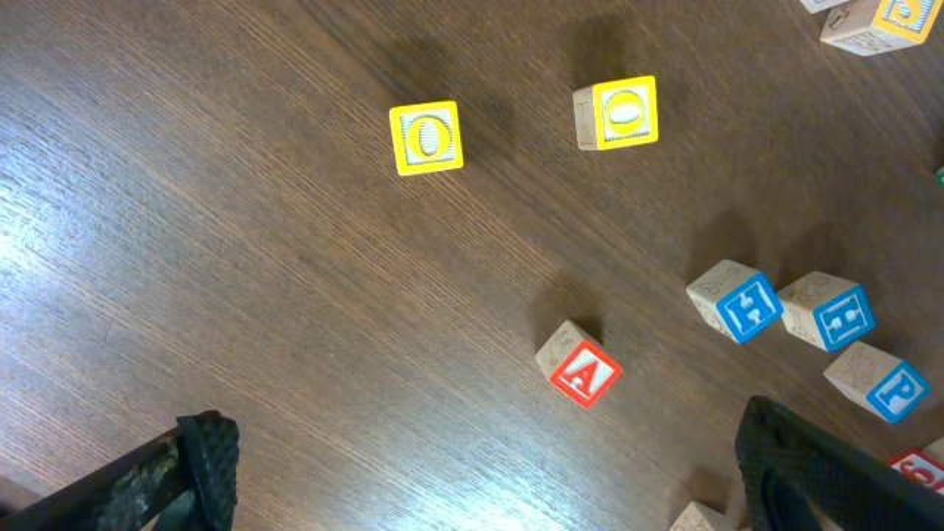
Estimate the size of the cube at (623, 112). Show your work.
Actual size ~ 3.9 cm
Edges: (575, 120), (655, 108)
Apparent size = sqrt((655 - 575)**2 + (120 - 108)**2) = 81 px
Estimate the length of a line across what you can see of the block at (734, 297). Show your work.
Actual size ~ 4.2 cm
Edges: (713, 267), (759, 332)
Apparent size = sqrt((759 - 713)**2 + (332 - 267)**2) = 80 px
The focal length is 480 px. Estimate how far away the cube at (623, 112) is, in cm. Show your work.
Distance from the camera = focal length * actual size / apparent size = 480 * 3.9 / 81 = 23.1 cm
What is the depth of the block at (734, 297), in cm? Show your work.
Distance from the camera = focal length * actual size / apparent size = 480 * 4.2 / 80 = 25.2 cm
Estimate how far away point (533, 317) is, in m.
0.274
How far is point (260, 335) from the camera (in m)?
0.262
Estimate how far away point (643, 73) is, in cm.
24.9
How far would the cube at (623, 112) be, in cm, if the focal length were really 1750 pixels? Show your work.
Distance from the camera = focal length * actual size / apparent size = 1750 * 3.9 / 81 = 84.3 cm
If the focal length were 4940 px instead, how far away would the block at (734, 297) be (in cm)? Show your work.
Distance from the camera = focal length * actual size / apparent size = 4940 * 4.2 / 80 = 259.4 cm
